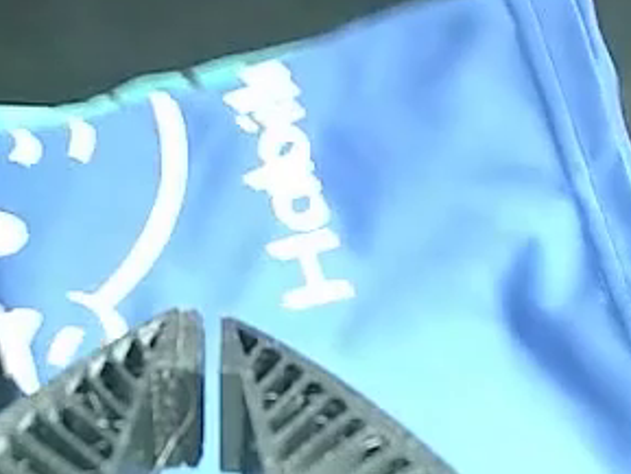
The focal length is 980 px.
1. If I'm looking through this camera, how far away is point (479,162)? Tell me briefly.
About 0.272 metres from the camera.
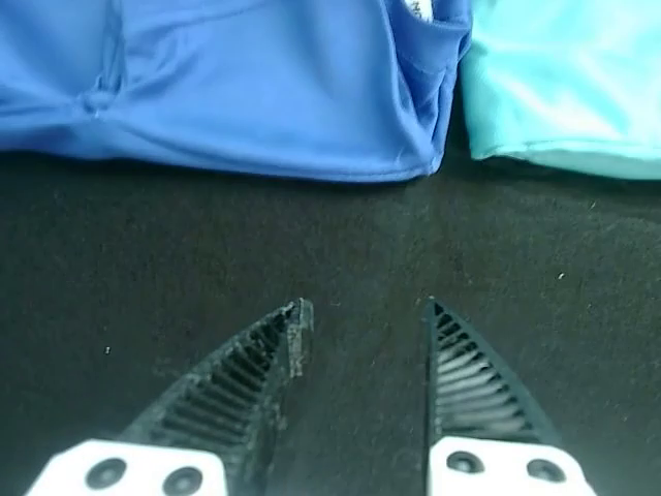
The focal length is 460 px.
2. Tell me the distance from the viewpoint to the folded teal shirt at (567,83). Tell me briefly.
About 0.203 metres.
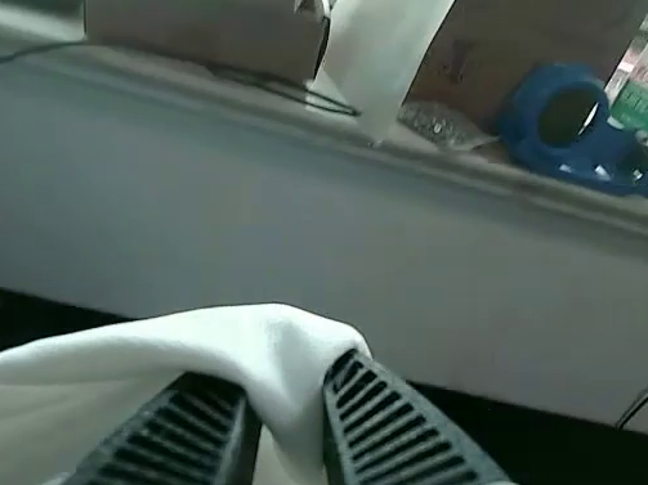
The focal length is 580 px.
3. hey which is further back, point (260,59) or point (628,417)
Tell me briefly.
I think point (628,417).
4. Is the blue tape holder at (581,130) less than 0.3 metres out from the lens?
No
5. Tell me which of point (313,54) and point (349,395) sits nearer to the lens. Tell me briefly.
Point (349,395) is closest.
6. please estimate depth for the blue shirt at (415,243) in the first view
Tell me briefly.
0.270 metres or so.
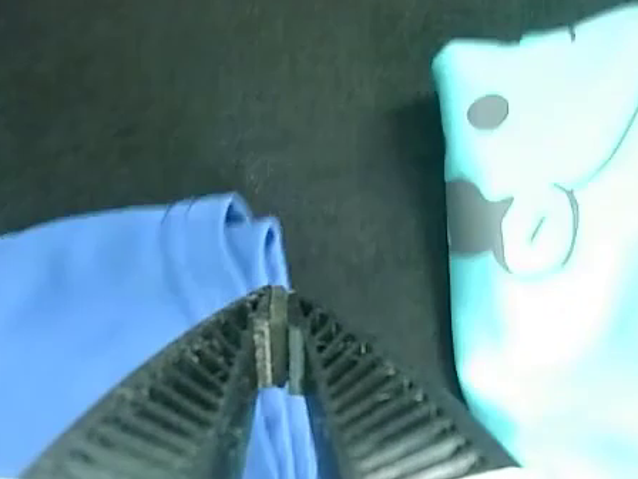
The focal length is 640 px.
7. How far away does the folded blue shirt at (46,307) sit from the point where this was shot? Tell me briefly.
0.181 metres or so.
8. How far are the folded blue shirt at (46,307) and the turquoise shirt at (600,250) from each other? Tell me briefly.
0.149 metres or so.
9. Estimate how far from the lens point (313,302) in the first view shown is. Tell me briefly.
Roughly 0.264 metres.
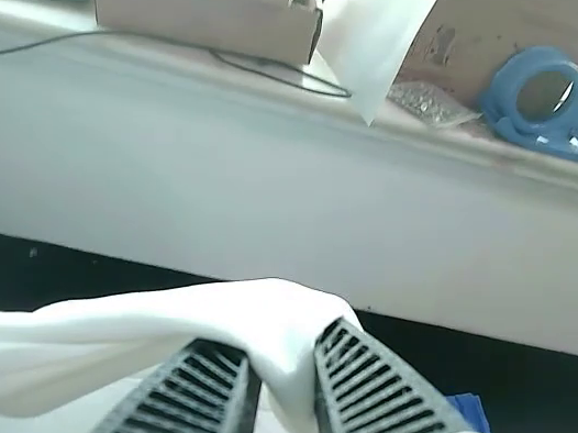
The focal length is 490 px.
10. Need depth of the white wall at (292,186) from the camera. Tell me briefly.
About 0.524 metres.
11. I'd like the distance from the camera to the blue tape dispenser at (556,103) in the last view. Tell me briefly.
Estimated at 0.471 metres.
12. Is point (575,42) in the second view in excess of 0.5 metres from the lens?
No
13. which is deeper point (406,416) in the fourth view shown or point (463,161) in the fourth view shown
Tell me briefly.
Point (463,161) in the fourth view shown is farther.
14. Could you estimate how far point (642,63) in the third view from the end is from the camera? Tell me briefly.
Its depth is about 0.524 metres.
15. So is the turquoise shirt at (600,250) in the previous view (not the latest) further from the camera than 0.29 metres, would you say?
No
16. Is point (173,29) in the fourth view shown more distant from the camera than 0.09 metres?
Yes
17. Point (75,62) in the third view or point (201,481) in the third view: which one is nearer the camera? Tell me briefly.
Closer: point (201,481) in the third view
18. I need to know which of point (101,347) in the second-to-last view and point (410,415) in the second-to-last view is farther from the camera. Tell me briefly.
Point (101,347) in the second-to-last view sits farther back.
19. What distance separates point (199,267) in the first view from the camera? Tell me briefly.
Roughly 0.257 metres from the viewpoint.
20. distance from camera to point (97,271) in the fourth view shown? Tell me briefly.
Somewhere near 0.181 metres.
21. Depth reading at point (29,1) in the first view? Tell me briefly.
Depth: 0.295 metres.
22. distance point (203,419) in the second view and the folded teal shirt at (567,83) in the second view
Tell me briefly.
The distance is about 0.199 metres.
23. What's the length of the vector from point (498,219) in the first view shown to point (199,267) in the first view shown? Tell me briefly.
Somewhere around 0.083 metres.
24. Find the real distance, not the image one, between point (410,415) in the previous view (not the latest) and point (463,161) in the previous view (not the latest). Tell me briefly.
Close to 0.088 metres.
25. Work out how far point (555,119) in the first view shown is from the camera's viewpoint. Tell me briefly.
0.272 metres.
